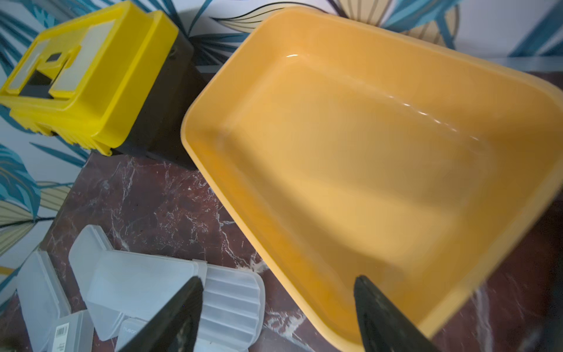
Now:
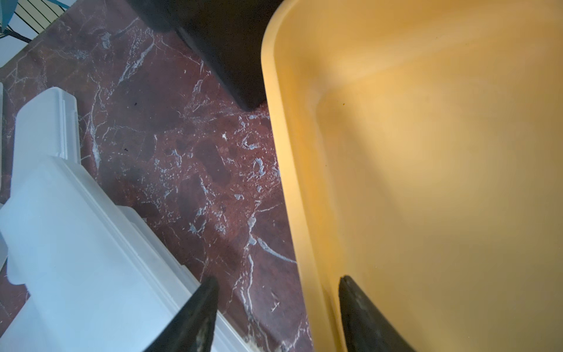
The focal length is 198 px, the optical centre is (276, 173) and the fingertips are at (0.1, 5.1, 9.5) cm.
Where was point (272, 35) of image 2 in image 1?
[183, 132]
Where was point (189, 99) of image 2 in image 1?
[165, 183]
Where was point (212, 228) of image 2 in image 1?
[201, 233]
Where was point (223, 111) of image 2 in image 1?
[184, 178]
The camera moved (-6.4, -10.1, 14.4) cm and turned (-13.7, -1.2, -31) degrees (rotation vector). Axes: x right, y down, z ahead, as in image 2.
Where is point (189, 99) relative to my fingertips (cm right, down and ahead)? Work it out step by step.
In image 1: (165, 183)
Lens distortion: small, but non-square pixels can throw off triangulation
Depth ≈ 21.8 cm
Right of the camera ≈ -9.6 cm
Down from the camera ≈ -7.6 cm
From the fingertips = (right, down, depth) - fingertips = (-9.6, -7.6, 21.8) - (0.1, 5.1, 9.5) = (-9.7, -12.7, 12.3) cm
If I closed now, would that point be between the fingertips? no
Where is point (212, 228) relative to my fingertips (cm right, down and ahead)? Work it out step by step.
In image 1: (201, 233)
Lens distortion: small
Without the rotation = (201, 233) rotated by (13.7, 1.2, 31) degrees = (200, 142)
Disparity in y = 142 - 228 = -86 px
Pixels from centre = 142 - 173 = -31 px
Depth = (focal length * move down - pixels from centre * move ahead) / disparity = (198 * (-10.1) - (-31) * 14.4) / (-86) = (-1999.8 - (-446.4)) / (-86) = -1553.4 / (-86) = 18.1 cm
Right of the camera ≈ -5.9 cm
Down from the camera ≈ 4.7 cm
From the fingertips = (right, down, depth) - fingertips = (-5.9, 4.7, 18.1) - (0.1, 5.1, 9.5) = (-6.0, -0.4, 8.6) cm
If I closed now, would that point be between the fingertips? no
